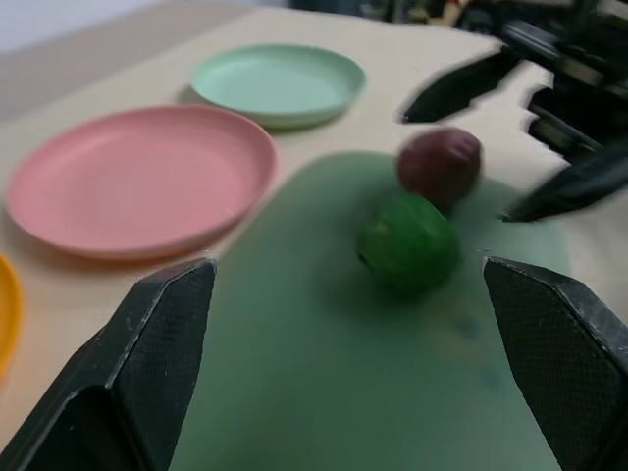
> camera to the red-purple ball at (442, 165) distance pls
A rough figure will do.
Roughly 10 in
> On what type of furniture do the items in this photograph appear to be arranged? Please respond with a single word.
Table
> Could you estimate how far the surface at (121, 157) is from the camera? A rough figure will do.
Roughly 13 in
> Could you check if the surface at (201, 237) is closer to the camera than 7 in? (Y/N)
N
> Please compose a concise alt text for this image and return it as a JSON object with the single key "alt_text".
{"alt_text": "Gripper view of a green and a dark red rounded object on a green surface, beside pink and pale green plates."}
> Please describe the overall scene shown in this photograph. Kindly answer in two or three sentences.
Two rounded objects, one green and one dark red, rest on a large green surface, while a pink plate and a pale green plate sit nearby and part of a yellow-orange item shows at the left edge. Dark gripper fingers frame the lower corners of the view, and another dark gripper-like mechanism reaches in from the upper right.
